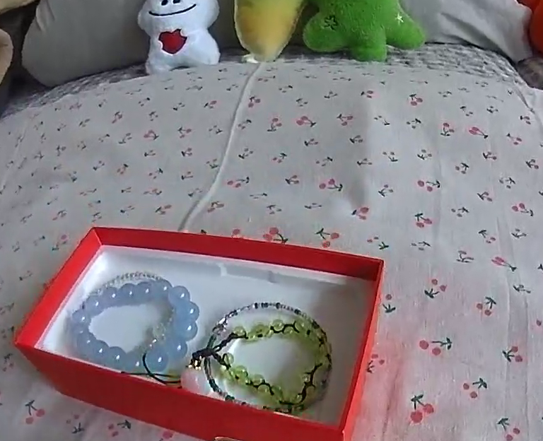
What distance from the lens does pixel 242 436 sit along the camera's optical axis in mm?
176

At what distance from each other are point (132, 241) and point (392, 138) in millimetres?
233

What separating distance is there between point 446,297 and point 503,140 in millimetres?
197

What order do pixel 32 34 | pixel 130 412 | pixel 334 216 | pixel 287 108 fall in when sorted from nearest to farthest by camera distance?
pixel 130 412 → pixel 334 216 → pixel 287 108 → pixel 32 34

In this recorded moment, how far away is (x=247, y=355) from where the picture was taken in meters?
0.202

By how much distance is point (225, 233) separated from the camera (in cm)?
31.1

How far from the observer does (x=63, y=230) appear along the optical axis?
0.357 metres

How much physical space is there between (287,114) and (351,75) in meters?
0.087

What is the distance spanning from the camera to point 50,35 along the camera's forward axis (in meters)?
0.705

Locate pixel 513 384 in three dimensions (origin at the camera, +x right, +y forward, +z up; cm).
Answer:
(13.4, 19.9, -8.0)

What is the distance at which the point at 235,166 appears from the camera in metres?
0.389

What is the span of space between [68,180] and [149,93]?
5.31 inches

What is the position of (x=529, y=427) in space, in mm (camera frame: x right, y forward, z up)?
(136, 178, -95)

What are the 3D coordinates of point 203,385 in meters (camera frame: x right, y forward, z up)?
(-0.030, 0.184, -0.073)

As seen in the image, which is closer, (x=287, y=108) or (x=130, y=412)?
(x=130, y=412)

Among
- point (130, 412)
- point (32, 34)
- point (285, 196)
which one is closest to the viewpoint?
point (130, 412)

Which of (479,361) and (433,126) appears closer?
(479,361)

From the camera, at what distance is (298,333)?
8.08 inches

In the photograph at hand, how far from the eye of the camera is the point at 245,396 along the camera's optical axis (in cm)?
18.3

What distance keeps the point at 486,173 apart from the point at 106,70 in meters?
0.687

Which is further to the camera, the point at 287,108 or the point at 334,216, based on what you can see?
the point at 287,108

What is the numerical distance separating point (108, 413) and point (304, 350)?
0.121 metres

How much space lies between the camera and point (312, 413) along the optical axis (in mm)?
173
